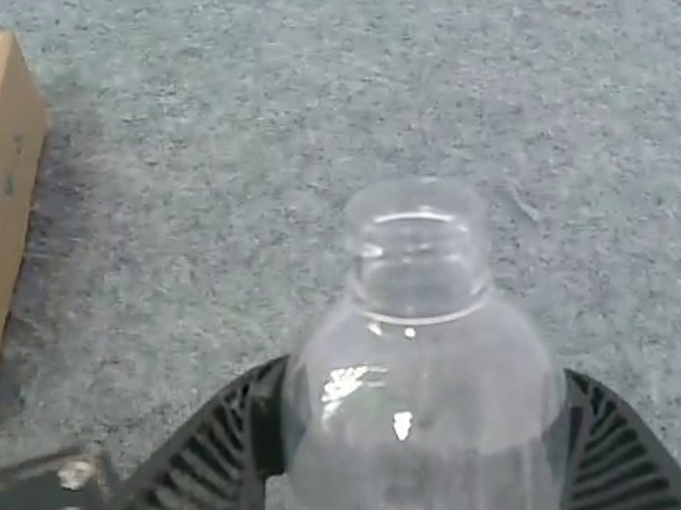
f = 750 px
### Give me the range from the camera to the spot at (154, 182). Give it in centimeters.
34.4 cm

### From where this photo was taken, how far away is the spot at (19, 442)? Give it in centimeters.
27.2 cm

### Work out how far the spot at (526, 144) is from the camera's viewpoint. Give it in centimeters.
37.1 cm

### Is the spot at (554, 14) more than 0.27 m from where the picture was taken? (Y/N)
Y

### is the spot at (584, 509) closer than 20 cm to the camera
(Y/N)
Y

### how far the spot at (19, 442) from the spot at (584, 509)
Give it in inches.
9.0 in

